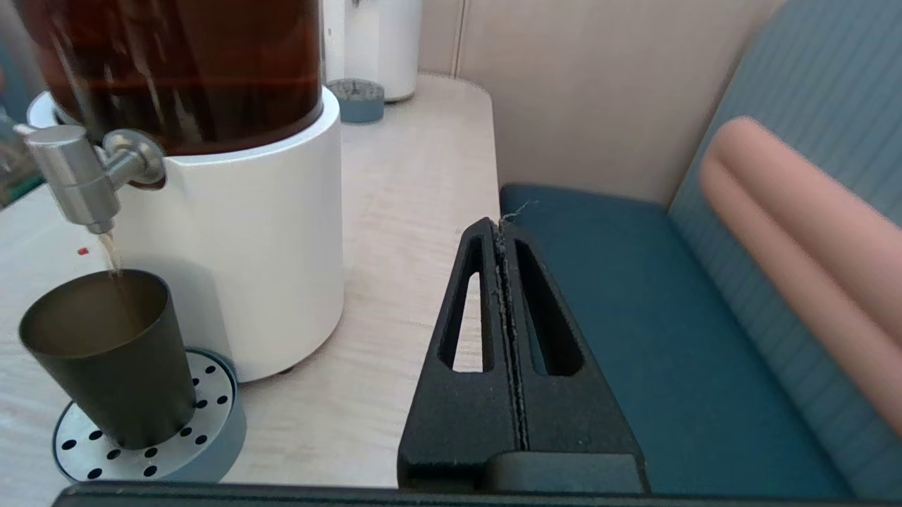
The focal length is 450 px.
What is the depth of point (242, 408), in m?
0.378
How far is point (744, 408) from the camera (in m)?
0.792
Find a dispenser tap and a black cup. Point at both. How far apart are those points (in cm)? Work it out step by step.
Dispenser tap: at (78, 177), depth ≈ 23.3 cm
Black cup: at (113, 355), depth ≈ 25.4 cm
Offset across the image ≈ 9.8 cm
Depth offset = 25.4 - 23.3 = 2.1 cm
Total distance = √(offset across the image² + depth offset²) = √(9.8² + 2.1²) = 10.0 cm
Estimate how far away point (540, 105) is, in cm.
125.8
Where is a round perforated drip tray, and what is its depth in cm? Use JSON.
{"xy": [211, 415], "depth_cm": 34.5}
